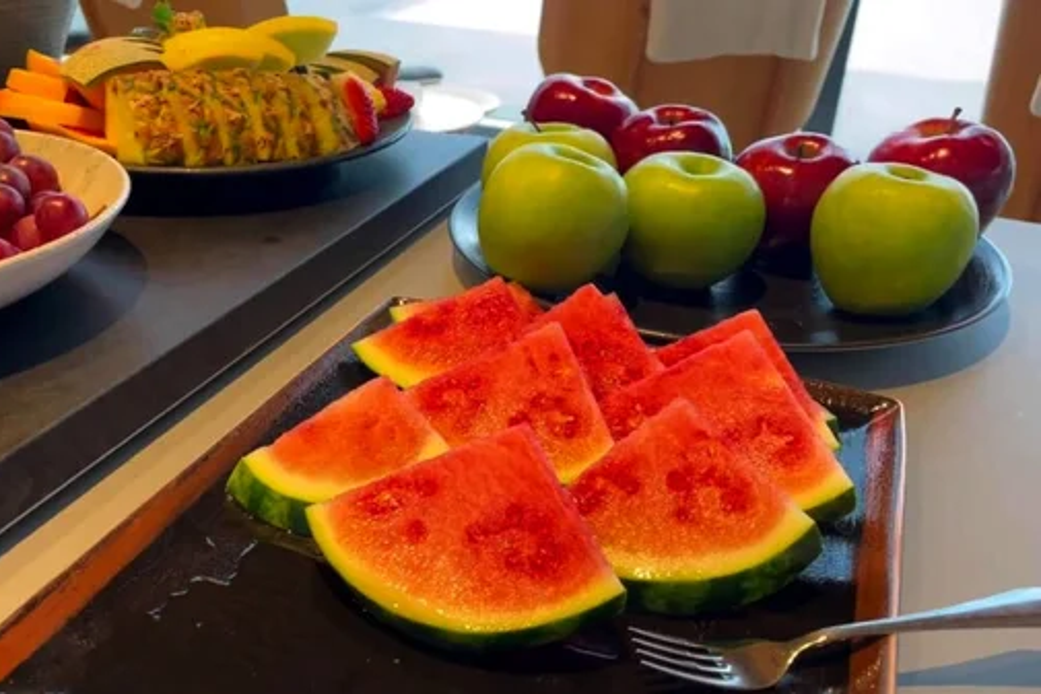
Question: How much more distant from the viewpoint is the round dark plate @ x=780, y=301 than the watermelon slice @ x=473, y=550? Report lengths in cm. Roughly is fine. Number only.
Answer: 22

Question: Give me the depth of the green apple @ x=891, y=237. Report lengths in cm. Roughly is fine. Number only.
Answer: 82

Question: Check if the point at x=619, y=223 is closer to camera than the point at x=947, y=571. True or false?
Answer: false

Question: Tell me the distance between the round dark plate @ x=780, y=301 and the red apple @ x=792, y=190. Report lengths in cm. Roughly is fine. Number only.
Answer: 6

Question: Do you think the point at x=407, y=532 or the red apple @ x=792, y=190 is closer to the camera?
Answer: point at x=407, y=532

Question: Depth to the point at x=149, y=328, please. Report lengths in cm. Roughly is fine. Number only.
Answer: 78

